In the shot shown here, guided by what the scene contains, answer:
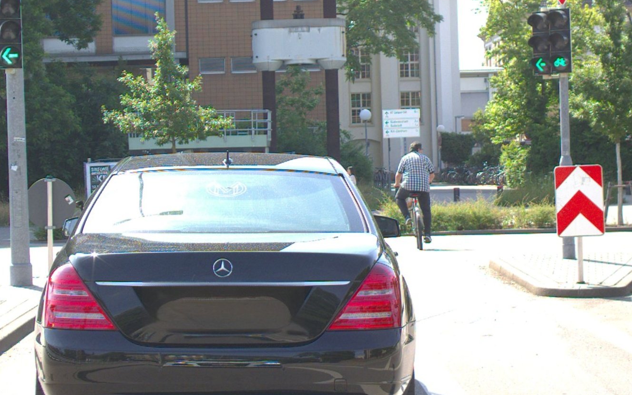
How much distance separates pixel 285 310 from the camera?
704 centimetres

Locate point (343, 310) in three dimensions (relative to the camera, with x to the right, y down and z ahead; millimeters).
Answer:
(120, 481, 7027)

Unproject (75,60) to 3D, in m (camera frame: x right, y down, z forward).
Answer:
(-9.95, -5.61, 67.14)

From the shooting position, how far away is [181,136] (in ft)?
149

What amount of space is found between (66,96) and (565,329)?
45.1m

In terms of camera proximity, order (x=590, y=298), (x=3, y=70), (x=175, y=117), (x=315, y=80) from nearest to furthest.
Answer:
(x=590, y=298) < (x=175, y=117) < (x=3, y=70) < (x=315, y=80)

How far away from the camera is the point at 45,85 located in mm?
59125

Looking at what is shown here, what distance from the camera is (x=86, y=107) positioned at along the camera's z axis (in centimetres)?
5793

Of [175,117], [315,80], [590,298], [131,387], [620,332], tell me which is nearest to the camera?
[131,387]

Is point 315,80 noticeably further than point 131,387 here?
Yes

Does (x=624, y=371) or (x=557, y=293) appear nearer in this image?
(x=624, y=371)

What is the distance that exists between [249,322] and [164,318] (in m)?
0.46

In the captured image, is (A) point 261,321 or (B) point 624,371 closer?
(A) point 261,321

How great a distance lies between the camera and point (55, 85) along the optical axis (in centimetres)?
5872

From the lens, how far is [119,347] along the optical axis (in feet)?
23.1

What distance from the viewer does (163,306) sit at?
671 cm

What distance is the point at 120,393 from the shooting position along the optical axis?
7.03 m

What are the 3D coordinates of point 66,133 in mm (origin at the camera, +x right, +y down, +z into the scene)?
(-9034, -2303, 58763)

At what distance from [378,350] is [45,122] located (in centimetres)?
5090

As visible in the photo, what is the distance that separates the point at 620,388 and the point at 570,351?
189 cm

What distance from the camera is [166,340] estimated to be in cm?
700

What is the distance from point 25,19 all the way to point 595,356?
4687cm

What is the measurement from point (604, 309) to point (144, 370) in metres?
9.69
